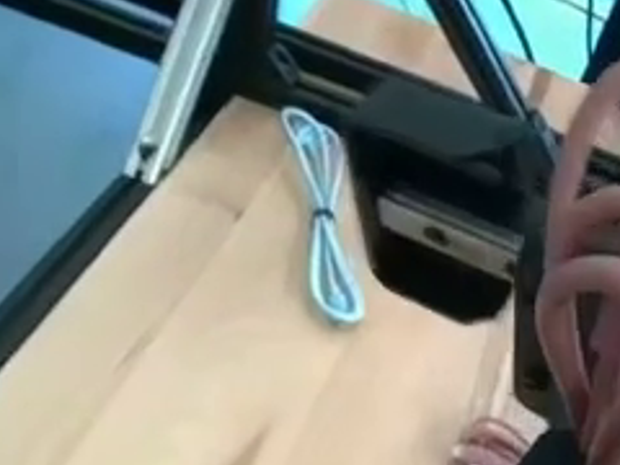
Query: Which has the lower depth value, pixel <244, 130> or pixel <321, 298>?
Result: pixel <321, 298>
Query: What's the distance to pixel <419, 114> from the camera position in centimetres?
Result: about 16.8cm
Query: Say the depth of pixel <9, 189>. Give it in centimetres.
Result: about 175.1cm
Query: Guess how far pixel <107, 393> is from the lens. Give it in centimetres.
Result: about 43.8cm
